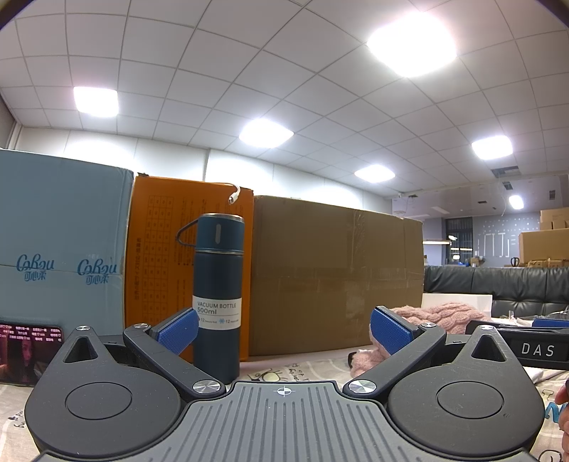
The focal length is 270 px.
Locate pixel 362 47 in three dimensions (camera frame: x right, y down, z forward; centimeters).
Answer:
(65.0, -162.2, 171.2)

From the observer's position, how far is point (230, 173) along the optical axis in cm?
415.1

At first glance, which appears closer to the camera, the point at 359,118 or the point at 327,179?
the point at 359,118

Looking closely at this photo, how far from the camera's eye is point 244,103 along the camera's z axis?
9.005 ft

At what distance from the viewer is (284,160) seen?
447.3 centimetres

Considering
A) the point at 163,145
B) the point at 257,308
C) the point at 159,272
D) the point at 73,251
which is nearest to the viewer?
the point at 73,251

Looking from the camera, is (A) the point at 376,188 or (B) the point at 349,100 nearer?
(B) the point at 349,100

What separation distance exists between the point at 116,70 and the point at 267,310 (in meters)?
2.806

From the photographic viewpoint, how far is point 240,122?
3.202 meters

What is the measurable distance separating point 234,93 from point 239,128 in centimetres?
80.6

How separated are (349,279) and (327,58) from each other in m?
2.206

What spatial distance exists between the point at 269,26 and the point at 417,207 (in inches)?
217.32

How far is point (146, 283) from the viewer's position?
0.373m

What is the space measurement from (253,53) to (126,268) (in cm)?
228.5

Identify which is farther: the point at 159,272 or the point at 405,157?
the point at 405,157

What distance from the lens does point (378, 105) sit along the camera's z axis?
259.4 centimetres

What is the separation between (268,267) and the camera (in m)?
0.485

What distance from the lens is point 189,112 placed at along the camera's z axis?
289.4 centimetres

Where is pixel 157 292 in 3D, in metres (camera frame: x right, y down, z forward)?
(-0.198, 0.078, 0.378)

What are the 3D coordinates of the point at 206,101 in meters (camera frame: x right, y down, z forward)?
(-0.899, -1.616, 2.665)

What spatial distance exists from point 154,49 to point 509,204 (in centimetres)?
728.4

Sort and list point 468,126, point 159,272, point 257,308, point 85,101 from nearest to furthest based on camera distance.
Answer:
point 159,272
point 257,308
point 85,101
point 468,126

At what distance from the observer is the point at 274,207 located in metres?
0.491
